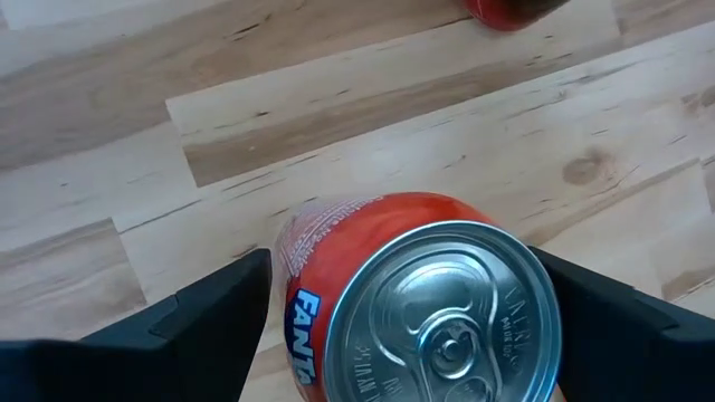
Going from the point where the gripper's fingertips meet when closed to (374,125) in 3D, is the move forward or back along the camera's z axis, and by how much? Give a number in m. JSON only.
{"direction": "forward", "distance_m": 0.088}

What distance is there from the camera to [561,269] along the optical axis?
87mm

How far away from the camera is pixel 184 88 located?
0.567ft

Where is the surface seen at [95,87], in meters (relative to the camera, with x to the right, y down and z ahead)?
(-0.121, -0.053, 0.163)

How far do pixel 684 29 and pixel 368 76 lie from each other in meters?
0.24

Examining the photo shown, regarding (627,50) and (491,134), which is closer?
(491,134)

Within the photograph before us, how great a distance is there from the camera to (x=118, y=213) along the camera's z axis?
167 mm

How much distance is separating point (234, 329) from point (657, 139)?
0.30 meters

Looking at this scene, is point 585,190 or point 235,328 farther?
point 585,190

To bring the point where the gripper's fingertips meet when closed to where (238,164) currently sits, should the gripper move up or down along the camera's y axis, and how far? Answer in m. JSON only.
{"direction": "up", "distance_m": 0.039}

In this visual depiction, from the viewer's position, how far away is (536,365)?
0.09 meters

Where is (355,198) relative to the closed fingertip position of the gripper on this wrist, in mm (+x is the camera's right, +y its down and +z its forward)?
(-12, -22, 87)

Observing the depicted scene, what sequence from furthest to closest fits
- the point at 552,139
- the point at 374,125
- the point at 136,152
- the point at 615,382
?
the point at 552,139
the point at 374,125
the point at 136,152
the point at 615,382

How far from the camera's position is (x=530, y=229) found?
224 mm

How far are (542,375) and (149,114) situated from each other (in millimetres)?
185

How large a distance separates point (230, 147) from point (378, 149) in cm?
7.7

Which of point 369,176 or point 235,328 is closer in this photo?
point 235,328

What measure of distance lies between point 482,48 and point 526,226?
0.363ft

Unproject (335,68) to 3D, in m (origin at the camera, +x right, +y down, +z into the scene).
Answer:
(-0.013, -0.072, 0.191)

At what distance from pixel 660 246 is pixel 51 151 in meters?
0.36

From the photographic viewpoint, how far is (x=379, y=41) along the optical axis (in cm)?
19.7

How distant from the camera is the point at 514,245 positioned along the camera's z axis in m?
0.08

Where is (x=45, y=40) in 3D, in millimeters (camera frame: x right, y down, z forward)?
(-139, -72, 158)

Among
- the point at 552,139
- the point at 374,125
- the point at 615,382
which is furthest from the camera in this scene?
the point at 552,139

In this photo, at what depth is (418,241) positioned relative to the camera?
0.258 feet

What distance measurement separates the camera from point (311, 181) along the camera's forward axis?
19.0cm

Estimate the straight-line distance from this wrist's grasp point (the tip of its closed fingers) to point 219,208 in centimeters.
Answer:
10.6
